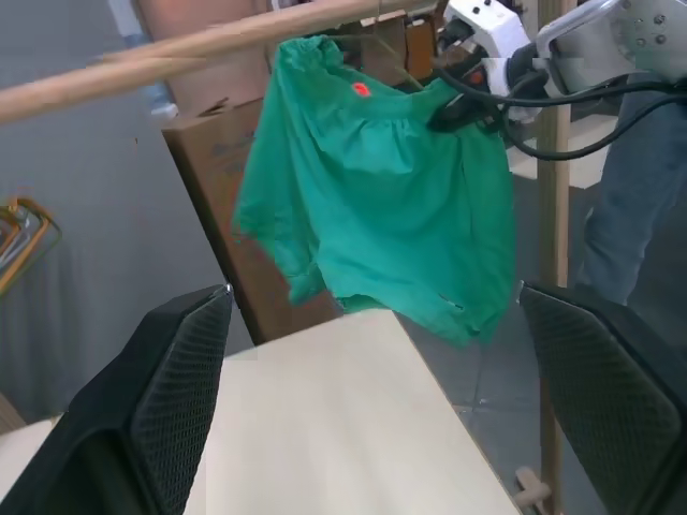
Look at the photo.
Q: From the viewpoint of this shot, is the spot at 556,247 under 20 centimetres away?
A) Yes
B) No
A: B
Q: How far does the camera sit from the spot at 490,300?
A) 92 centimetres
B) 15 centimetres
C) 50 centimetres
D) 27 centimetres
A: C
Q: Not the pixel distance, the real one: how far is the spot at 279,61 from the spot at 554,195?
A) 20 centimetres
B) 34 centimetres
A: B
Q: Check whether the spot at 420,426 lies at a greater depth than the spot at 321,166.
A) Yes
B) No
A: B
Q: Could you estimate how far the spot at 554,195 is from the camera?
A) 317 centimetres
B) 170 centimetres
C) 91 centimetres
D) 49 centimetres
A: D
